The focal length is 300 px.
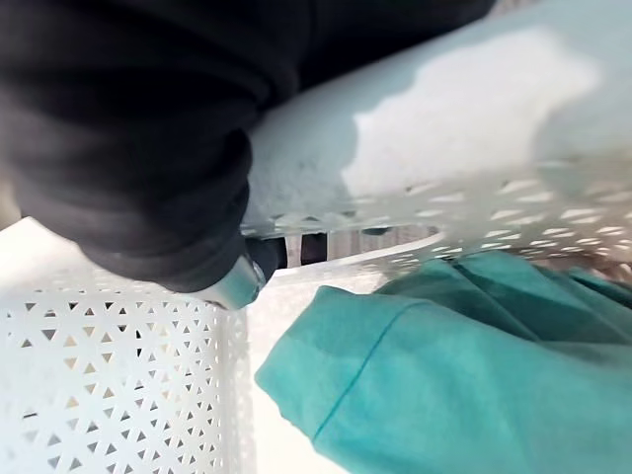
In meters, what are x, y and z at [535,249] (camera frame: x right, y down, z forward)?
(0.109, 0.001, 0.143)

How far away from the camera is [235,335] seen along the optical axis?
288 millimetres

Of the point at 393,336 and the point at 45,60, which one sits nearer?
the point at 45,60

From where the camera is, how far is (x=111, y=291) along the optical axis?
7.71 inches

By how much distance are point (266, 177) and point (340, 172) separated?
0.017 metres

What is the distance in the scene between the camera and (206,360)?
0.874ft

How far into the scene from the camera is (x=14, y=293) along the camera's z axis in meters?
0.151

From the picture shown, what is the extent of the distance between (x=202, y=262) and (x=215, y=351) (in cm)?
23.5

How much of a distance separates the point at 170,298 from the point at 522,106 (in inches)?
9.91

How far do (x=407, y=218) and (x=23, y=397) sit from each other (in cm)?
20.3

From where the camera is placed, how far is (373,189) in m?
0.064

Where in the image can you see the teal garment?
(444, 375)

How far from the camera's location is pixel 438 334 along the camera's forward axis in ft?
0.401

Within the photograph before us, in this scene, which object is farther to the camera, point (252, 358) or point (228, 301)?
point (252, 358)

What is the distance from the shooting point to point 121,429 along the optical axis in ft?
0.630

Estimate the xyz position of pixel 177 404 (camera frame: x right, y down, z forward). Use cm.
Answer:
(-10.1, 12.1, 23.2)

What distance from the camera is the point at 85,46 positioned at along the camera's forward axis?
32 millimetres

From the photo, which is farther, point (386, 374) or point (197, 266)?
point (386, 374)
